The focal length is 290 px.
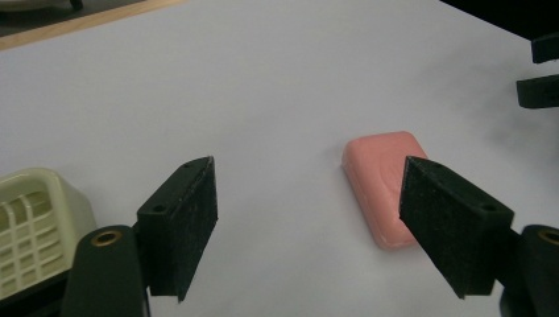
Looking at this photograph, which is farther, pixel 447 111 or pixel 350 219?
pixel 447 111

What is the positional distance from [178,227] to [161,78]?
0.793ft

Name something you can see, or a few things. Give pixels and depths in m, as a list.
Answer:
- soap (385,189): 0.178 m

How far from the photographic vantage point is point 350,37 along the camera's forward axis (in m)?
0.331

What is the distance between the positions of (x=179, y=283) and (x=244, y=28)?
1.051 feet

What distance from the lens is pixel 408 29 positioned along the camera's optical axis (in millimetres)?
347

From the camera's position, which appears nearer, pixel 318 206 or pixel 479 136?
pixel 318 206

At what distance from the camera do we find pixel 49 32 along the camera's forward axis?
13.03 inches

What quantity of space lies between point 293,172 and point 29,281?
6.56 inches

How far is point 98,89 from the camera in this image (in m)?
0.262

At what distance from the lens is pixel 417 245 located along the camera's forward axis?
186 millimetres

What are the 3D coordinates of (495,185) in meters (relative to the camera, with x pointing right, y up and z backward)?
(0.165, -0.020, -0.217)

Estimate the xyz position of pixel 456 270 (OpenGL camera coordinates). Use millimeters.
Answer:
(46, -29, -74)

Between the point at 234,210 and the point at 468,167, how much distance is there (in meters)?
0.186

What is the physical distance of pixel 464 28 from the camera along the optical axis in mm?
354

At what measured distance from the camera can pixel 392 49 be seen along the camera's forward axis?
0.320 meters

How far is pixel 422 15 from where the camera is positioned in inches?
14.60

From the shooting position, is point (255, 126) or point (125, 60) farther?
point (125, 60)
